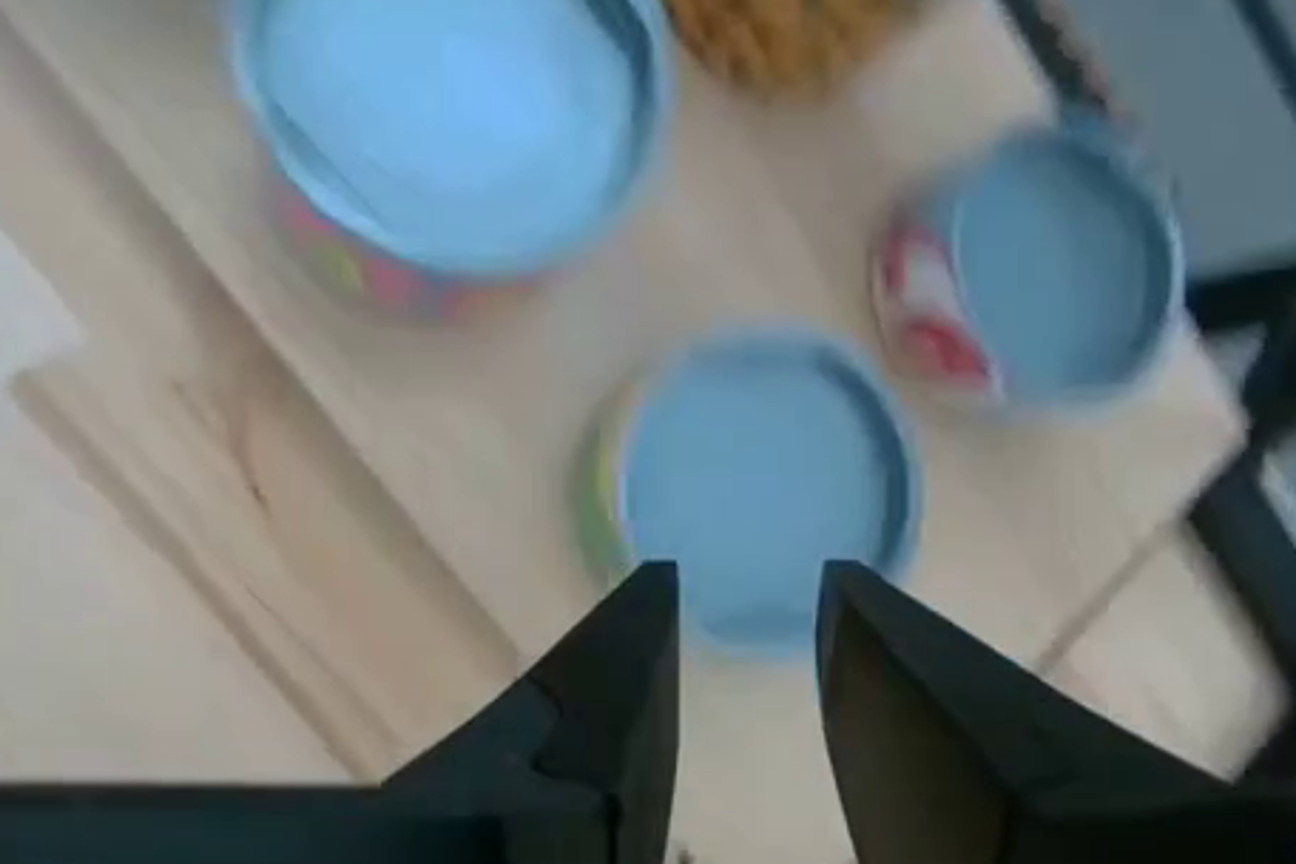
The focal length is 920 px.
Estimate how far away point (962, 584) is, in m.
0.226
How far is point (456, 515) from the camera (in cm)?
18.6
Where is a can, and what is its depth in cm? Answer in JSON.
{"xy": [461, 140], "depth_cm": 13.6}
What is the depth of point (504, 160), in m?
0.138
